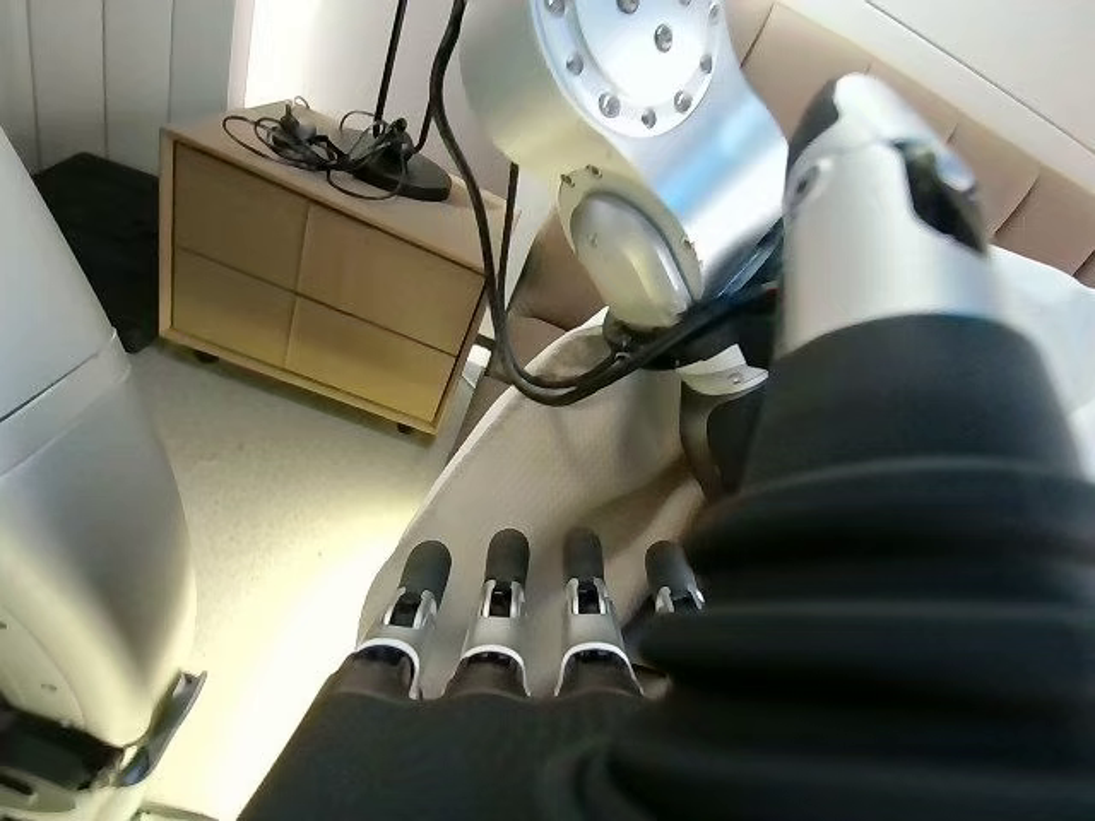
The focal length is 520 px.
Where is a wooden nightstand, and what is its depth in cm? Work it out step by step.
Pixel: (348, 298)
Opposite edges: (161, 231), (479, 316)
Apparent size = √((479 - 161)² + (316 - 231)²) = 329 px
Physical size ≈ 42.5 cm
Depth = focal length × physical size / apparent size = 520 × 42.5 / 329 = 67.2 cm
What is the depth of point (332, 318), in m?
0.748
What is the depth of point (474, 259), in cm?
71.5
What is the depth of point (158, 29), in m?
0.822
